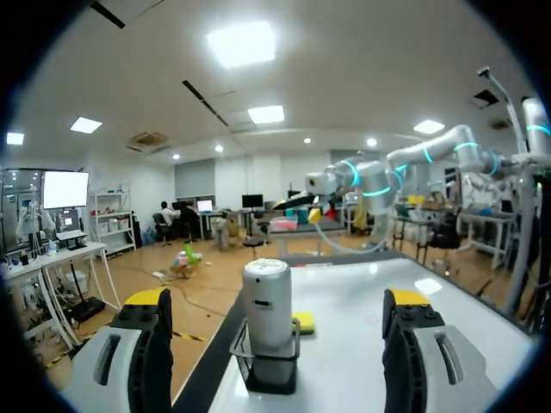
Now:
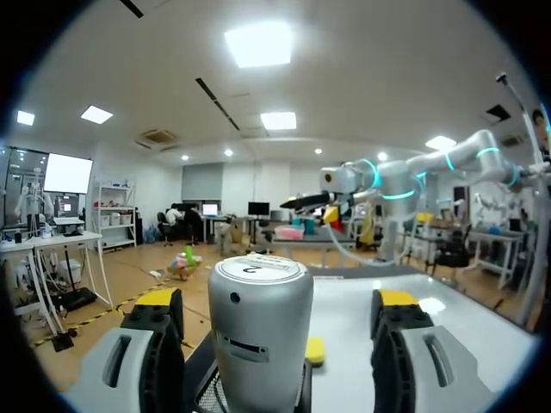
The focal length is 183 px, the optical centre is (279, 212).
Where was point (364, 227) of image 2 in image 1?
[357, 212]
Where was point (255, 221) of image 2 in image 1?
[250, 214]
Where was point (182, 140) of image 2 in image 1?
[173, 140]
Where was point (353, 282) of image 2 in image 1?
[343, 268]
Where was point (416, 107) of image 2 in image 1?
[402, 94]
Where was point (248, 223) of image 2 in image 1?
[243, 216]
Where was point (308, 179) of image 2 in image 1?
[299, 168]
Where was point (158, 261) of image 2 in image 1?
[160, 261]
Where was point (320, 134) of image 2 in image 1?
[308, 125]
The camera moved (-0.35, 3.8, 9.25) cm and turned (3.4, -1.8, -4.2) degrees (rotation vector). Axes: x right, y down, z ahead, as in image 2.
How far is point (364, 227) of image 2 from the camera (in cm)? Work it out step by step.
In image 1: (357, 212)
Lens distortion: too large to triangulate
Depth ≈ 434.9 cm
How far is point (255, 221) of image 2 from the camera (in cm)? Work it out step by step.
In image 1: (250, 214)
Lens distortion: small
With the camera's turn undone = (250, 214) rotated by (-3.4, 1.8, 4.2) degrees = (255, 223)
Shift in y = 223 - 221 = 2 px, too small to triangulate
Depth ≈ 497.7 cm
